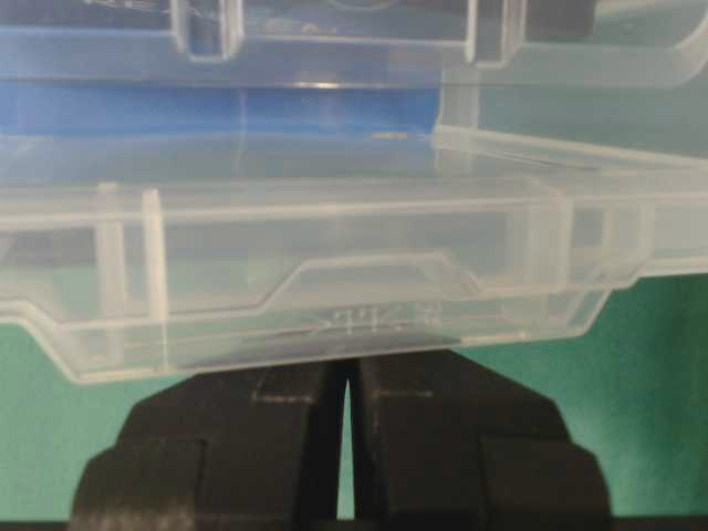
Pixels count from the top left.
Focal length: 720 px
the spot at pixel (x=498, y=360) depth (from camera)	30.1 cm
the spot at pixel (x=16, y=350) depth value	25.8 cm
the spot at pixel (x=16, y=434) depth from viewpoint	26.5 cm
